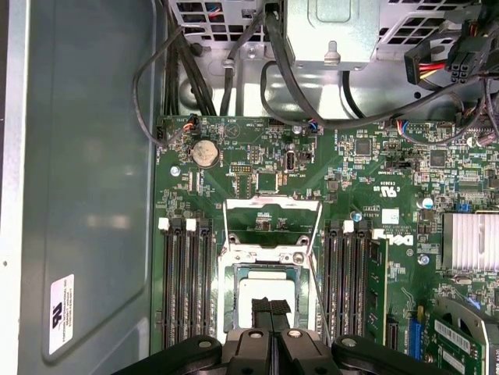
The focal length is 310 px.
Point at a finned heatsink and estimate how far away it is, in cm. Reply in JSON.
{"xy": [469, 241], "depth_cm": 22.6}
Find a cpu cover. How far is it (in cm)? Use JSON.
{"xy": [292, 203], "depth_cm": 24.0}
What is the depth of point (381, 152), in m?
0.239
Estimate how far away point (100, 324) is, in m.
0.169
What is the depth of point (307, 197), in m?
0.240
